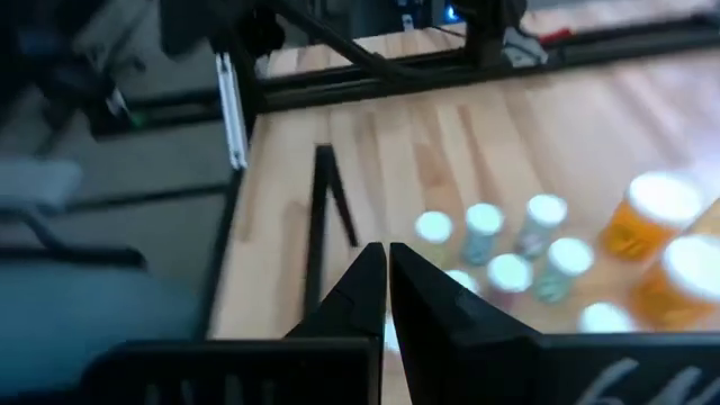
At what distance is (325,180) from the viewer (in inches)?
9.03

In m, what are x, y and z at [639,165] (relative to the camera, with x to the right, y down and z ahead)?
(0.324, -0.039, 0.416)

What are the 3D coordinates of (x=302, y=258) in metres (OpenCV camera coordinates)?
(-0.060, 0.064, 0.406)

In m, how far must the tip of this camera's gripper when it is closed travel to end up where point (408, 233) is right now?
0.301

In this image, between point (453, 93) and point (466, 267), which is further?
point (453, 93)

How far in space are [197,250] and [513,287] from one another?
398 millimetres

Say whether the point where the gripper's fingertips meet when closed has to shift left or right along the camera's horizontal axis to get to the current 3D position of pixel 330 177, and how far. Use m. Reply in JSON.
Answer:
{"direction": "left", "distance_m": 0.027}

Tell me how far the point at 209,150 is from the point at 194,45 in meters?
0.436

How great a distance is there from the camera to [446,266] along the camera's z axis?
32.7 cm

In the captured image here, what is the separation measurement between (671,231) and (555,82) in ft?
1.109

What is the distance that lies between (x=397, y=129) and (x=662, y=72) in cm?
37.8

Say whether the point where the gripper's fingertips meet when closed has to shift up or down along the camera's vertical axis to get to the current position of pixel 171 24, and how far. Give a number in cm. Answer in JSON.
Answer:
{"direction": "up", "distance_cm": 11.7}

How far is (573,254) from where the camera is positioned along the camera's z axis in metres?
0.252

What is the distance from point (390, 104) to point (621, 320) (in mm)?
410

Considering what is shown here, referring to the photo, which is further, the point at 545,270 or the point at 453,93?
the point at 453,93

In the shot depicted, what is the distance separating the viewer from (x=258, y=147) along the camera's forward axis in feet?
1.751

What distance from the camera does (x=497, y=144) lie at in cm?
46.8

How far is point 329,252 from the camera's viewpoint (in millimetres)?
406

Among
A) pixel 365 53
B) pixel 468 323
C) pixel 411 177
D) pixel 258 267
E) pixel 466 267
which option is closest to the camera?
pixel 468 323

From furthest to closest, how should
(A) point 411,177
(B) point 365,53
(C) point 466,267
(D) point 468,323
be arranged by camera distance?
(B) point 365,53
(A) point 411,177
(C) point 466,267
(D) point 468,323

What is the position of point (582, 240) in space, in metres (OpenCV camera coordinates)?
(0.200, 0.035, 0.323)

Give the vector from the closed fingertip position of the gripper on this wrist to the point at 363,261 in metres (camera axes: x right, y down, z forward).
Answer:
(-0.009, -0.003, -0.018)

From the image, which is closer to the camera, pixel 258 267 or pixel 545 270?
pixel 545 270

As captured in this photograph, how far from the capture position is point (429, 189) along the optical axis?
0.440m

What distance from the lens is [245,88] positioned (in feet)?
1.770

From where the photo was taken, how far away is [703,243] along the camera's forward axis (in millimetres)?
239

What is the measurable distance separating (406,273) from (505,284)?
0.626 ft
